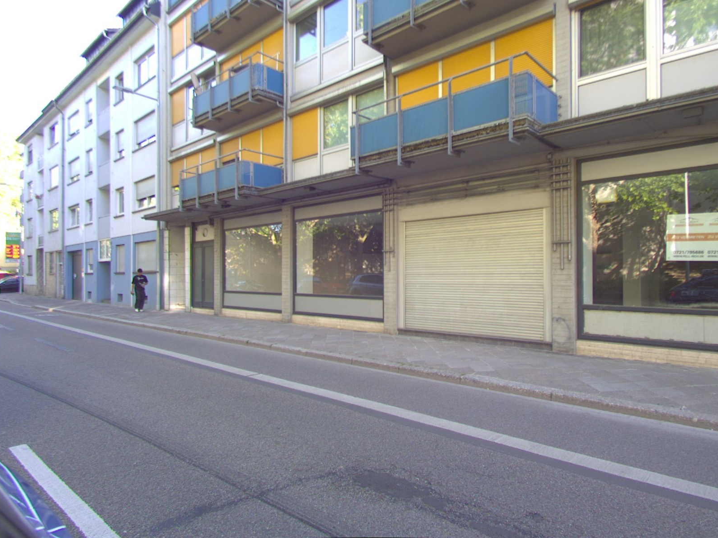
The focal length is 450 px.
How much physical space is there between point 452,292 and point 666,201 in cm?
718

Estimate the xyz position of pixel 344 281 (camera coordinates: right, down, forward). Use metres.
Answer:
(-0.63, 0.54, 20.33)

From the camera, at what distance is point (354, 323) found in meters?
11.4

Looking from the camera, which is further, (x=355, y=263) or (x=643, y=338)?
(x=355, y=263)

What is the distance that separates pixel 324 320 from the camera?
12218 millimetres

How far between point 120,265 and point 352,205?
16.4 meters

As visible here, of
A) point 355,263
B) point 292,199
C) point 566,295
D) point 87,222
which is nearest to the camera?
point 566,295

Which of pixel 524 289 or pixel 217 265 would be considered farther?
pixel 217 265

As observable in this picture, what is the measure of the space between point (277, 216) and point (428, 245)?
18.7ft

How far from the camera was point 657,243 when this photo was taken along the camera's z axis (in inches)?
522

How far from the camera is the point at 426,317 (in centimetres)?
992

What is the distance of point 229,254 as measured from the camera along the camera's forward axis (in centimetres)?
1621

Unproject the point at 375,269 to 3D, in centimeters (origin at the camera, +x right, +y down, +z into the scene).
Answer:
(81, 2, 2190)

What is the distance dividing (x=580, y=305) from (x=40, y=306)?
2928cm

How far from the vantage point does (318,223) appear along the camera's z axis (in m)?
13.5

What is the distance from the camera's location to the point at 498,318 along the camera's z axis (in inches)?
344

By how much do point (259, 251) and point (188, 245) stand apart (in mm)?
2802

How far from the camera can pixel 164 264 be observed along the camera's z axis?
62.0 ft

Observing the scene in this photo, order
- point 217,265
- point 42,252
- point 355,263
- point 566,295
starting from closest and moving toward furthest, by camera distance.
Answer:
point 566,295 → point 217,265 → point 355,263 → point 42,252

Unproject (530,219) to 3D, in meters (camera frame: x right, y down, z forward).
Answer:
(3.23, -0.92, 8.32)

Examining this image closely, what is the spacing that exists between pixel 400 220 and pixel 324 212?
8.82ft

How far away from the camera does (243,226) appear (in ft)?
49.6

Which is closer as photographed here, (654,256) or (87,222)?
(654,256)
